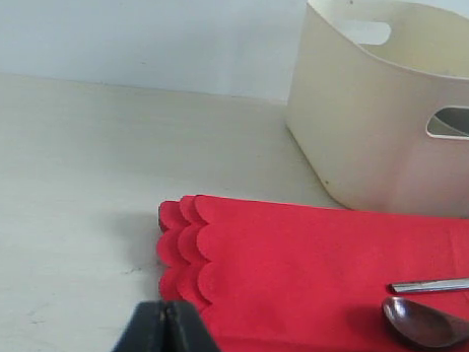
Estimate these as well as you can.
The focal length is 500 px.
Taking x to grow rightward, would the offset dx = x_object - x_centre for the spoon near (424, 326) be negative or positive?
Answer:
Positive
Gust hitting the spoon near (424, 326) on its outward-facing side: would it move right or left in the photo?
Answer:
Left
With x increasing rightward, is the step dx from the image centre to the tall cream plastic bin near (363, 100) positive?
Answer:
Yes
